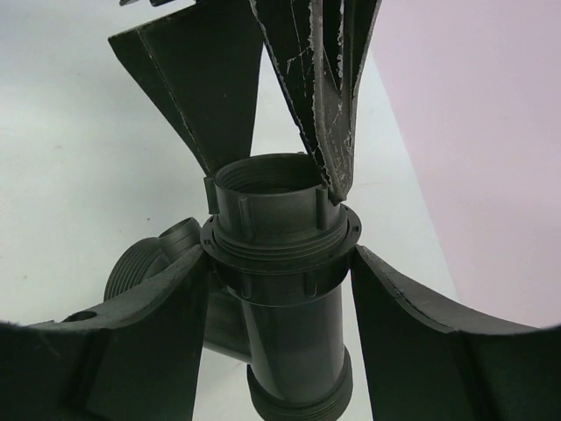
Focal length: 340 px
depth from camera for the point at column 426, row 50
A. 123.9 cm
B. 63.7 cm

B

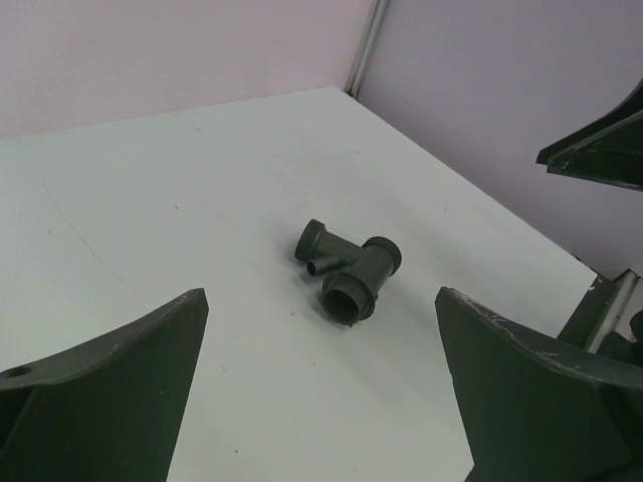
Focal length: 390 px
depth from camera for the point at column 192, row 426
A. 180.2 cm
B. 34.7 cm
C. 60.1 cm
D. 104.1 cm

B

